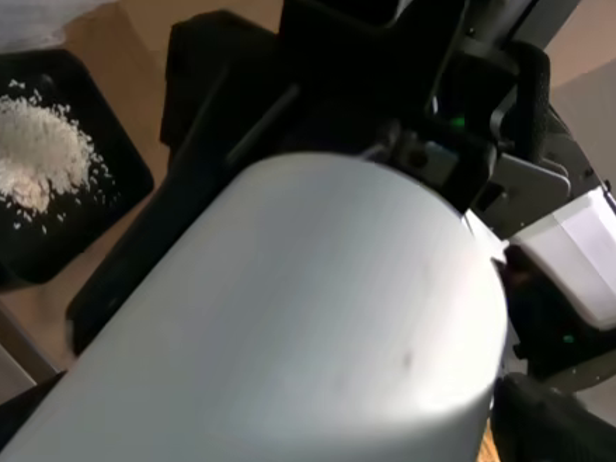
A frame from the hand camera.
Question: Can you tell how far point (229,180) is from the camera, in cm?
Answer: 10.3

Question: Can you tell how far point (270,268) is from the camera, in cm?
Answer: 7.5

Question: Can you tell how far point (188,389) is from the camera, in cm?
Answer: 6.0

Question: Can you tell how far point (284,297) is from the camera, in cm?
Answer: 7.1

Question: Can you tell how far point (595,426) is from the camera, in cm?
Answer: 7.0

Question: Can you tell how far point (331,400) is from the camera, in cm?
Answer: 6.3

